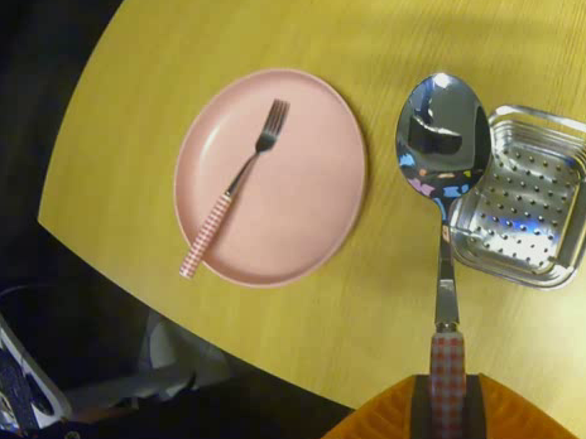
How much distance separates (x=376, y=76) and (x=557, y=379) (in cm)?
33.7

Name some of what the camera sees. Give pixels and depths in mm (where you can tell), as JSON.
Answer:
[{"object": "pink plate", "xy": [303, 193], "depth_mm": 369}, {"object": "perforated metal cutlery holder", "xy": [550, 193], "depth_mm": 254}, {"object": "steel spoon", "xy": [442, 143]}, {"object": "fork", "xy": [238, 181], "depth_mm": 398}]

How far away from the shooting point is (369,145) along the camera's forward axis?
34.7 cm

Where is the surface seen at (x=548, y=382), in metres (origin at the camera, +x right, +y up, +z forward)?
(0.188, -0.153, 0.255)

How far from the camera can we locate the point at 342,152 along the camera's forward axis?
13.73 inches

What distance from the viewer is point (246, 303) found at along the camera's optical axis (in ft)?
1.338

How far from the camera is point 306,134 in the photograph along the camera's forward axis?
37.1 cm

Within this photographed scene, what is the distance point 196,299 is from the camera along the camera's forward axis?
445mm

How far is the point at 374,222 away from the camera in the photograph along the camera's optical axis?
0.342 meters

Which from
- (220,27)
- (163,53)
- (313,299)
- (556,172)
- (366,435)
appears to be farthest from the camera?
(163,53)

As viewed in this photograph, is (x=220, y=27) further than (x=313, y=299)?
Yes

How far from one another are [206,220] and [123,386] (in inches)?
42.14

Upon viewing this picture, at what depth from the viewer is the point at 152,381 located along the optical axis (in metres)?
1.246

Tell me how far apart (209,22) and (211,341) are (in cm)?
43.1

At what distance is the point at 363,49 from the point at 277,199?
0.587ft

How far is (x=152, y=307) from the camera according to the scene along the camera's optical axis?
1.603 feet

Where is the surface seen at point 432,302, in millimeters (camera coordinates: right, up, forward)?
(109, -77, 312)

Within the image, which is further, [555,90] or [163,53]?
[163,53]
